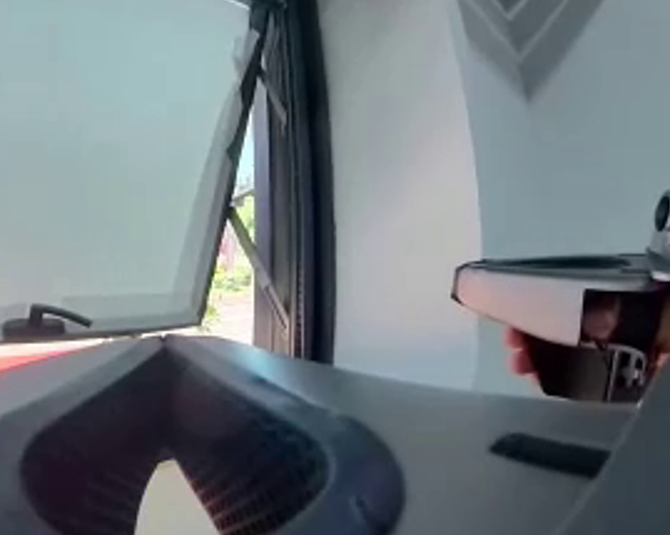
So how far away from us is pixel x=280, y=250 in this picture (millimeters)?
771 mm

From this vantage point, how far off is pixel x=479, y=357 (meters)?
0.613 m

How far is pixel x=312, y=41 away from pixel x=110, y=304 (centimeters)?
70.9 cm

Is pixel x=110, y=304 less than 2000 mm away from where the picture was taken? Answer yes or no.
Yes

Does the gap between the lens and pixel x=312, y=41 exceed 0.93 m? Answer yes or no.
No

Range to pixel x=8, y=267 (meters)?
0.521 m

